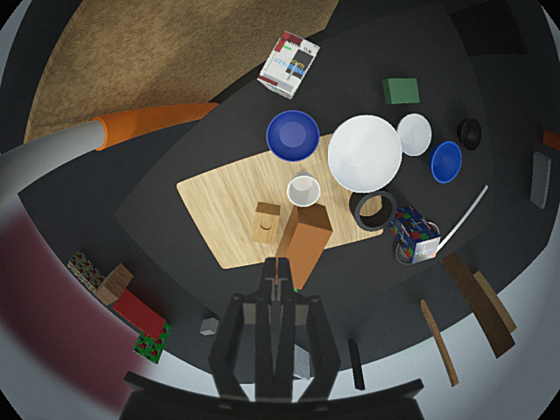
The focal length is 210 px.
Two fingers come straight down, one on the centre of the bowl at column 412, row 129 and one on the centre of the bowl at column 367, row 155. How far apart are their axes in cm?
12

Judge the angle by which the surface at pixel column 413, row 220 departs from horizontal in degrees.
90

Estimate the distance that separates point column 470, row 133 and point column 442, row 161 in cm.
12

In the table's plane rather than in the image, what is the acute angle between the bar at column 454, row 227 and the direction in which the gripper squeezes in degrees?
61

